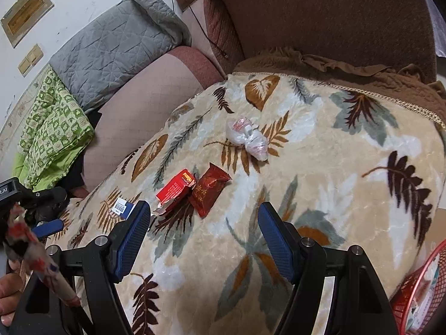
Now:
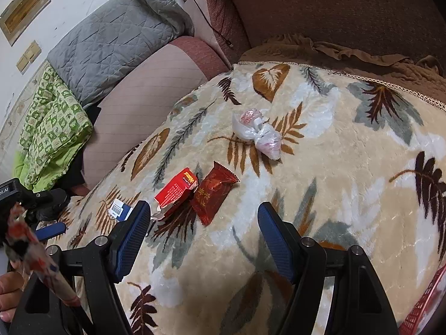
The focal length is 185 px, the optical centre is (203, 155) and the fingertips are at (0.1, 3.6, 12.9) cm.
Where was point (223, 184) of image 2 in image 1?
[218, 181]
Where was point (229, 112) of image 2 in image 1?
[223, 120]
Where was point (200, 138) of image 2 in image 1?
[197, 143]
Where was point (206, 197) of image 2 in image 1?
[203, 193]
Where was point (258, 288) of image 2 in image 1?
[249, 268]
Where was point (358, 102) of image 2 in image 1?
[339, 110]
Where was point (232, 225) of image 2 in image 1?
[226, 216]
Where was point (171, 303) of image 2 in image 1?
[172, 288]
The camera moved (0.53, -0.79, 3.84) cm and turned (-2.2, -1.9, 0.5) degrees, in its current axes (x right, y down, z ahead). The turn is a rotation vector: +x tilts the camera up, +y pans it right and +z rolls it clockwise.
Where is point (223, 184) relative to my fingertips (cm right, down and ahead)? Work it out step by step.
Same point in image 1: (218, 181)
Lens distortion: small
Without the rotation = (218, 181) rotated by (2.2, 1.9, -0.5) degrees = (224, 174)
Parallax in y = 174 − 184 = -10 px
Pixels from centre = 174 − 155 = 19 px
Depth = (focal length × move down − pixels from centre × move ahead) ÷ parallax = (185 × (-0.79) − 19 × 3.84) ÷ (-10) = (-146.15 − 72.96) ÷ (-10) = -219.11 ÷ (-10) = 21.9 cm
Right of the camera = (x − centre x) × depth ÷ focal length = (223 − 203) × 21.9 ÷ 185 = 2.4 cm
Down from the camera = (y − centre y) × depth ÷ focal length = (184 − 155) × 21.9 ÷ 185 = 3.4 cm
Offset = (right, down, depth) − fingertips = (2.4, 3.4, 21.9) − (0.1, 3.6, 12.9) = (2.3, -0.2, 9.0) cm
If I closed now, would that point be between the fingertips? no
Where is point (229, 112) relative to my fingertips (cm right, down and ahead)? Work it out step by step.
Same point in image 1: (223, 120)
Lens distortion: small
Without the rotation = (223, 120) rotated by (2.2, 1.9, -0.5) degrees = (229, 112)
Parallax in x = 229 − 229 = 0 px, too small to triangulate
Depth ≈ 36.1 cm
Right of the camera = (x − centre x) × depth ÷ focal length = (229 − 203) × 36.1 ÷ 185 = 5.1 cm
Down from the camera = (y − centre y) × depth ÷ focal length = (112 − 155) × 36.1 ÷ 185 = -8.4 cm
Offset = (right, down, depth) − fingertips = (5.1, -8.4, 36.1) − (0.1, 3.6, 12.9) = (5.0, -12.0, 23.2) cm
If I closed now, would that point be between the fingertips? no
